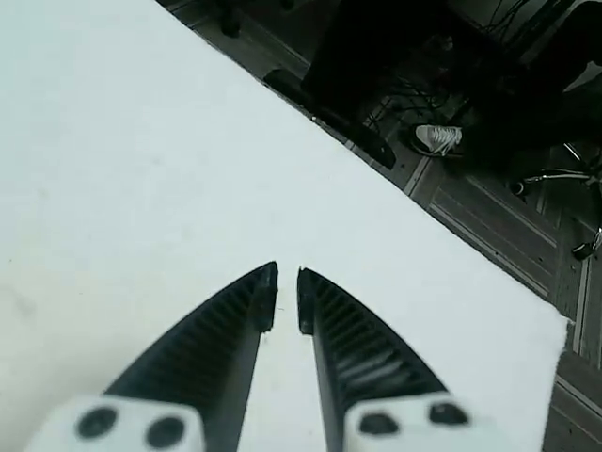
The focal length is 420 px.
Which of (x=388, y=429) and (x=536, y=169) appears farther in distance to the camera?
(x=536, y=169)

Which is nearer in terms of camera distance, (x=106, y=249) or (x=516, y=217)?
(x=106, y=249)

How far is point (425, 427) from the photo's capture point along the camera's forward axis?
2.95 inches

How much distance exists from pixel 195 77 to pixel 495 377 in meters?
0.252

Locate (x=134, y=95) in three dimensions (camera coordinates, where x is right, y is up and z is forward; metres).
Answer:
(-0.101, 0.075, 0.244)

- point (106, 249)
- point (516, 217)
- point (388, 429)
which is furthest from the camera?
point (516, 217)

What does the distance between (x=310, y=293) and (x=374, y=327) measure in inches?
0.99

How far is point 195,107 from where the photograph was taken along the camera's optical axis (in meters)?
0.256

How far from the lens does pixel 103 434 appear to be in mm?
71

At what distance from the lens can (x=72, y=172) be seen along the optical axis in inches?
8.17

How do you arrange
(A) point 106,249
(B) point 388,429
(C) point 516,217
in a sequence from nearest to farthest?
(B) point 388,429 < (A) point 106,249 < (C) point 516,217

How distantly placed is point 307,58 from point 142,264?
1.566 m

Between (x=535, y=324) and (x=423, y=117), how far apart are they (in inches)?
65.10

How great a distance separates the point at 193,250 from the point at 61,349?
0.229 feet

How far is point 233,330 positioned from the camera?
10.8 cm

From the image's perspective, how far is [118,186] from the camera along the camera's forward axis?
0.213 metres

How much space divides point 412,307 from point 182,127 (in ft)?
0.554

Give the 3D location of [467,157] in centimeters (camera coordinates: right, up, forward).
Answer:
(64.1, 27.9, 173.3)

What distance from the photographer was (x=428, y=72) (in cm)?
198.1

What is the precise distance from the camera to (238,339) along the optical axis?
0.347 ft

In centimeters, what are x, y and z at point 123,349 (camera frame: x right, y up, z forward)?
(-7.8, -5.2, 17.8)

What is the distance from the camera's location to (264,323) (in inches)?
4.88

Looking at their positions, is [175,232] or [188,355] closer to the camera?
[188,355]
